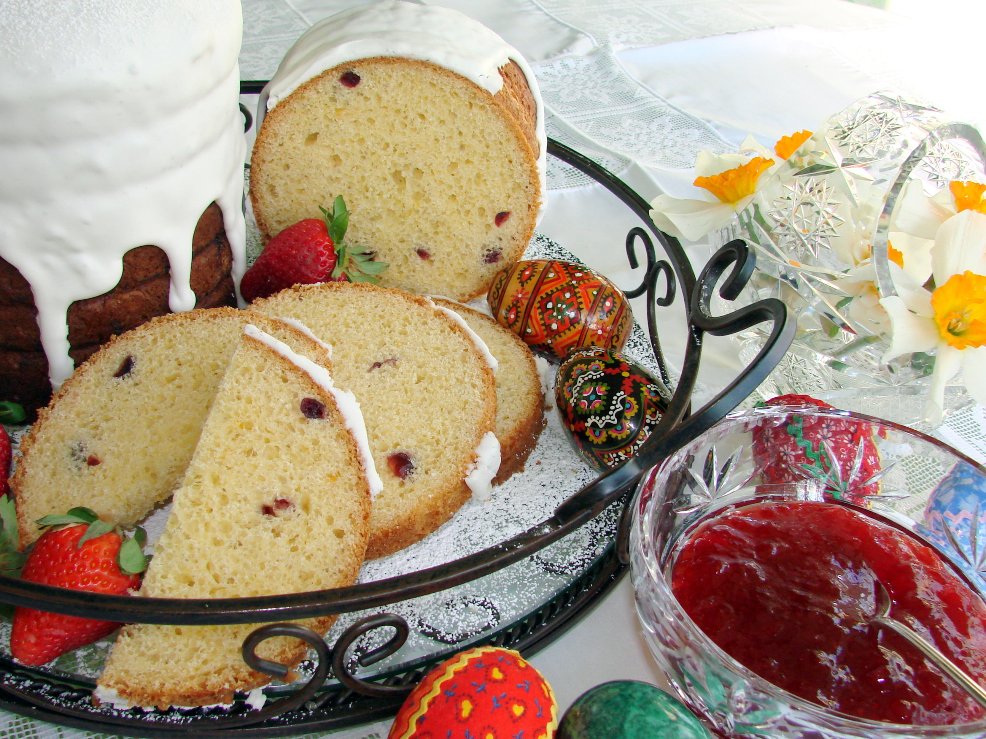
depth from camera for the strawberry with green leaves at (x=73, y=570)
approximately 31.5cm
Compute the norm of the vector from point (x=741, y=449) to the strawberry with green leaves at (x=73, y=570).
approximately 22.8cm
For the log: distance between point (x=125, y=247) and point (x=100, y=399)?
approximately 5.9cm
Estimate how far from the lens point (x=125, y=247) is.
approximately 38.1cm
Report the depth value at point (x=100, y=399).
approximately 39.1cm
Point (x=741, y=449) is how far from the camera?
approximately 37.2cm
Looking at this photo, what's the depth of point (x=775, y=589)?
approximately 32.2cm
